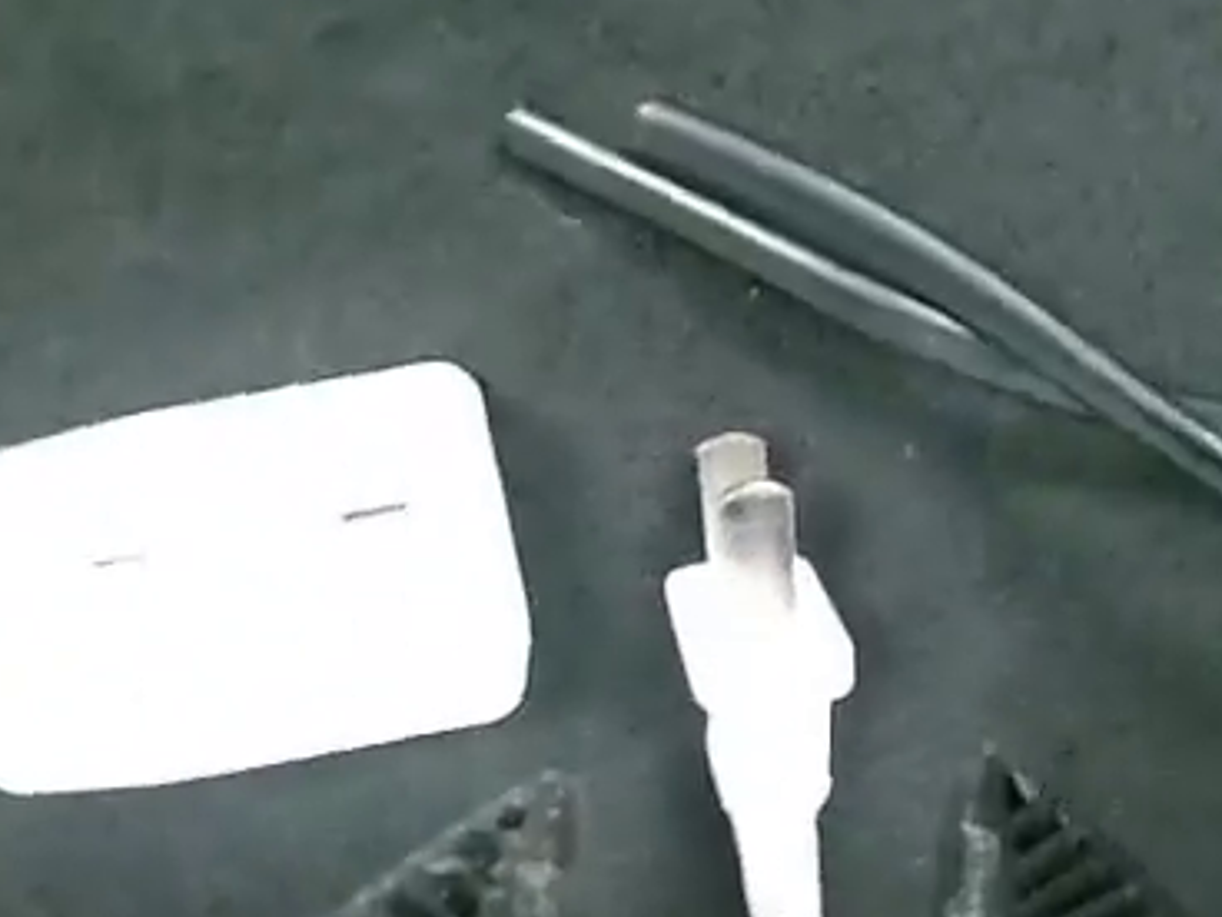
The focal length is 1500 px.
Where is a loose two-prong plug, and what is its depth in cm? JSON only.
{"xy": [758, 659], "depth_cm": 14.2}
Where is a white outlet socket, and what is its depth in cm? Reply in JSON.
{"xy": [207, 569], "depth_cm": 12.6}
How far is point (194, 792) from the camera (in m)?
0.153
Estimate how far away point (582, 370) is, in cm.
14.2
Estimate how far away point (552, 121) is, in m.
0.133
